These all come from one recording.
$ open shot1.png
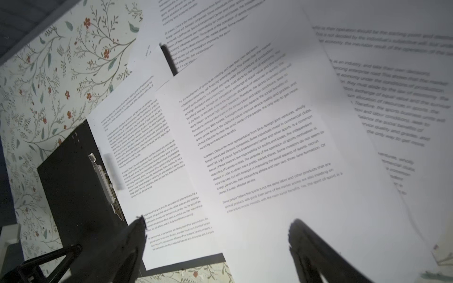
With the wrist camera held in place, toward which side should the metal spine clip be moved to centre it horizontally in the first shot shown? Right.
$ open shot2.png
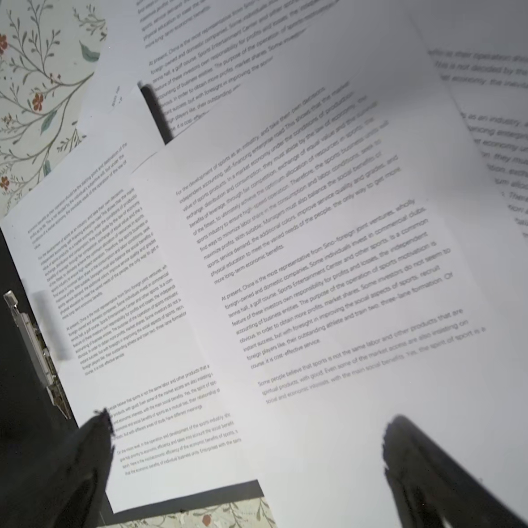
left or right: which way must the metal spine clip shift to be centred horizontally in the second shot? Right.
